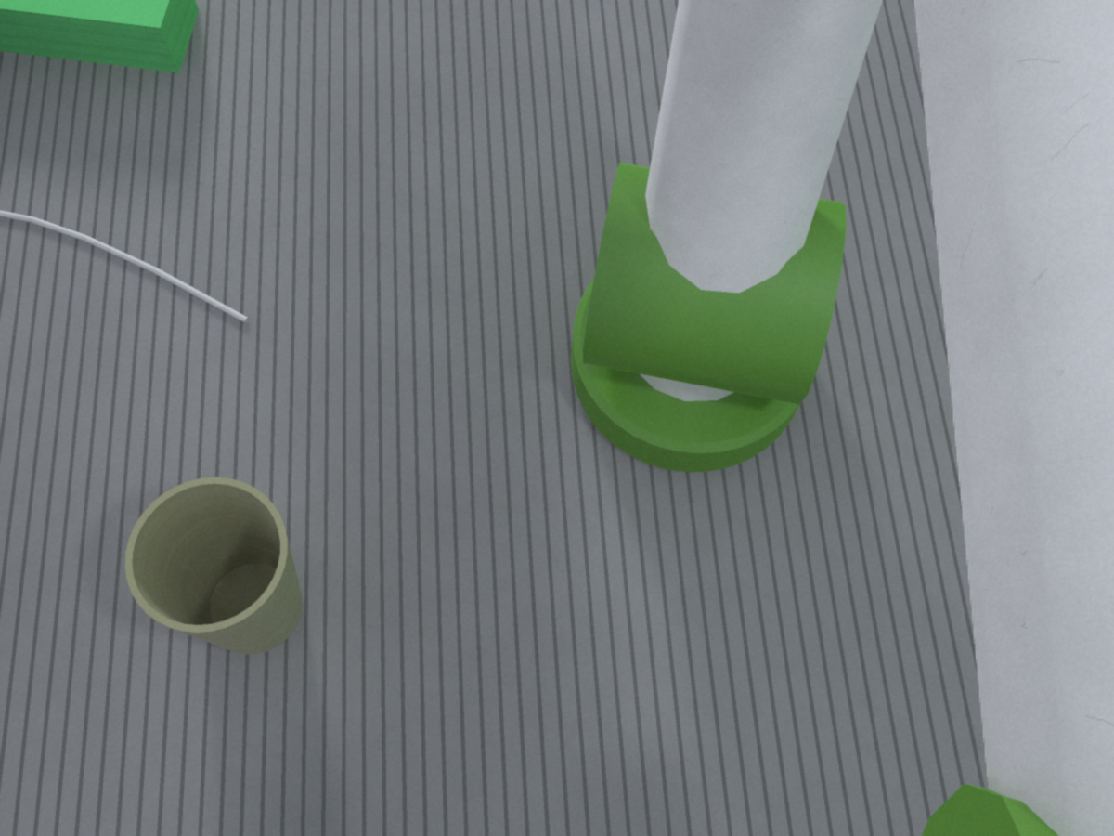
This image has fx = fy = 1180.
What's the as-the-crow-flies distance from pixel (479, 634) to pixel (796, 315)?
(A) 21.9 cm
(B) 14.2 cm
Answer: (A) 21.9 cm
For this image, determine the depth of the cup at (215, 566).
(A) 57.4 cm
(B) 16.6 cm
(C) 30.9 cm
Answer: (A) 57.4 cm
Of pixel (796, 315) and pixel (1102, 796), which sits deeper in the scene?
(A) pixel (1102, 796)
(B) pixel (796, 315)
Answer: (B) pixel (796, 315)
